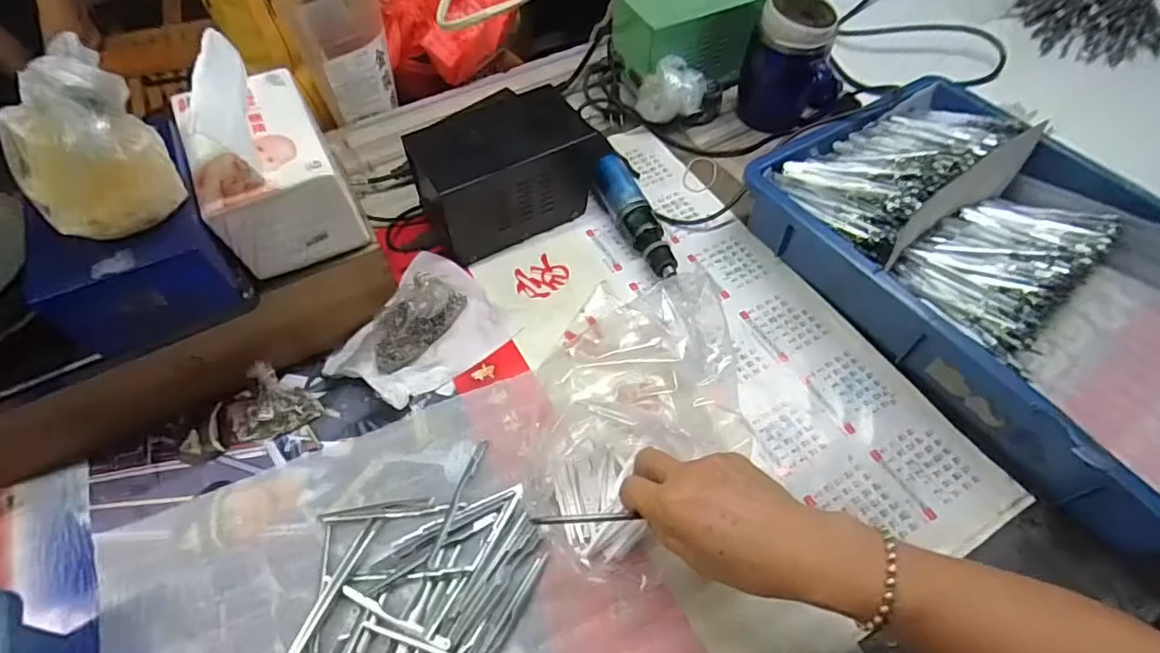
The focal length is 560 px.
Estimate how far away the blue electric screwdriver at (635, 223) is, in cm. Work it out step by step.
Edges: (598, 160), (677, 271)
True size across the line of sight ~ 13.9 cm
Size in the image = sqrt((677 - 598)**2 + (271 - 160)**2) = 136 px
Distance from the camera = focal length * true size / size in the image = 560 * 13.9 / 136 = 57.2 cm
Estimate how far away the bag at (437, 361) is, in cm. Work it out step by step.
Edges: (478, 282), (379, 397)
True size across the line of sight ~ 13.2 cm
Size in the image = sqrt((478 - 379)**2 + (397 - 282)**2) = 152 px
Distance from the camera = focal length * true size / size in the image = 560 * 13.2 / 152 = 48.6 cm
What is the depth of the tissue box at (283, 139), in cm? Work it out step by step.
Edges: (206, 28), (323, 261)
True size across the line of sight ~ 19.0 cm
Size in the image = sqrt((323 - 206)**2 + (261 - 28)**2) = 261 px
Distance from the camera = focal length * true size / size in the image = 560 * 19.0 / 261 = 40.8 cm
